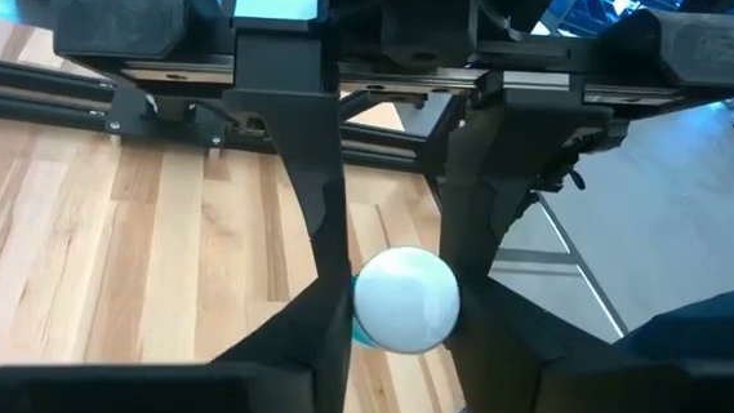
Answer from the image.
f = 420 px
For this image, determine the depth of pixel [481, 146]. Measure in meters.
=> 0.119
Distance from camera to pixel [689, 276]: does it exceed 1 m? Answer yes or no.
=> yes
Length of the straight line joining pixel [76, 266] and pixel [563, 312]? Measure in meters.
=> 1.841
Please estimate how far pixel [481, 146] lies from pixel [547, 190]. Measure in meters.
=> 0.684
